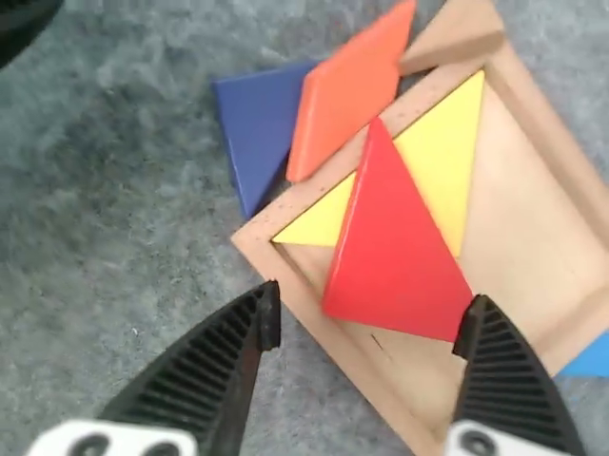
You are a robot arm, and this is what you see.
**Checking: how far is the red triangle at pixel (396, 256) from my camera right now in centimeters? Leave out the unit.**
16.1

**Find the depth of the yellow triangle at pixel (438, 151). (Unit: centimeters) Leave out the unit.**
16.4

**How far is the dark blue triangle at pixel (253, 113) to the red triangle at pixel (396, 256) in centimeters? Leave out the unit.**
7.3

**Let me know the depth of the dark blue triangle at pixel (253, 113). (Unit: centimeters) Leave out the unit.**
14.8

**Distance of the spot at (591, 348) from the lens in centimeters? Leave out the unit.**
17.5

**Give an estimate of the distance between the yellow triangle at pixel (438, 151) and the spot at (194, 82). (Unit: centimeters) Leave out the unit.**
9.3

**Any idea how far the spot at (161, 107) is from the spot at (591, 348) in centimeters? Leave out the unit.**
19.0

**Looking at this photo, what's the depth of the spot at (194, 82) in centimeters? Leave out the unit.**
15.1

